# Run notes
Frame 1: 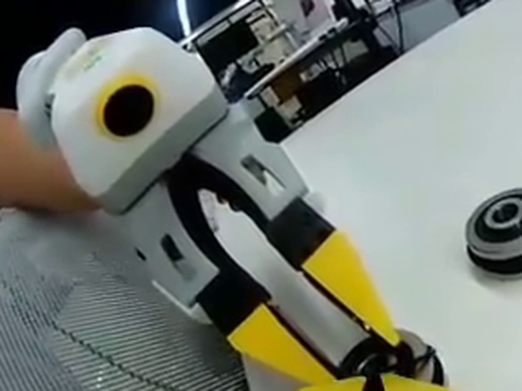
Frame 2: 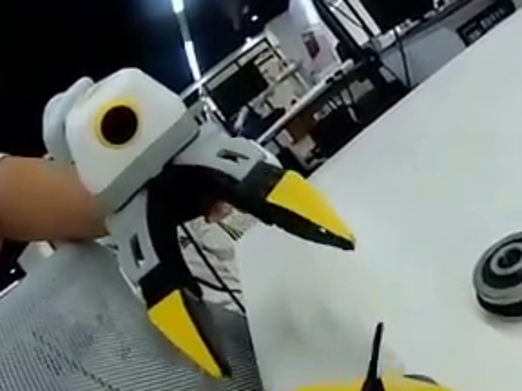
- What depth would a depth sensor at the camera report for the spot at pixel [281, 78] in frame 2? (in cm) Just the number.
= 408.6
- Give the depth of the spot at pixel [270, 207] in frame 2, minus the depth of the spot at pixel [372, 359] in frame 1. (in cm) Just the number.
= 5.7
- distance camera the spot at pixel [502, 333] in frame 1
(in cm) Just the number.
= 11.6
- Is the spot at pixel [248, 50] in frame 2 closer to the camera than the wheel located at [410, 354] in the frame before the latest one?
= no
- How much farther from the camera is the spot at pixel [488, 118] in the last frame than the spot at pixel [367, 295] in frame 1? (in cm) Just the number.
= 20.2
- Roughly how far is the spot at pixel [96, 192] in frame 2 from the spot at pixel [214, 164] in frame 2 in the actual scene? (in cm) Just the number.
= 7.5
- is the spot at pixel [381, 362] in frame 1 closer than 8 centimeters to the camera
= no
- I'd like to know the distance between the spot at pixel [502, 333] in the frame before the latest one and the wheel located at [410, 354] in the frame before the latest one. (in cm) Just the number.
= 3.7
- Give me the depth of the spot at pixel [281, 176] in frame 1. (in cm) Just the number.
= 16.1
